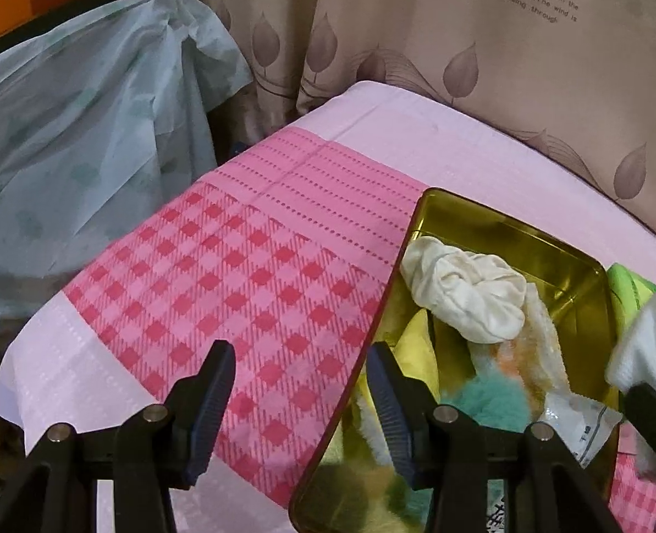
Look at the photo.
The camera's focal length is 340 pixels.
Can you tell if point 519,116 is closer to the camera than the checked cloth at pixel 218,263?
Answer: nope
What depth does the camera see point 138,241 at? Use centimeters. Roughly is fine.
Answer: 24 cm
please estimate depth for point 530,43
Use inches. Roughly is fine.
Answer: 12 in
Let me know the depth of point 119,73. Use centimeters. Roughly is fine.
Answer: 47 cm
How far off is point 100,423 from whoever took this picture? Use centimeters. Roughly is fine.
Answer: 16 cm
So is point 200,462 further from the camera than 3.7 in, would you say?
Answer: nope
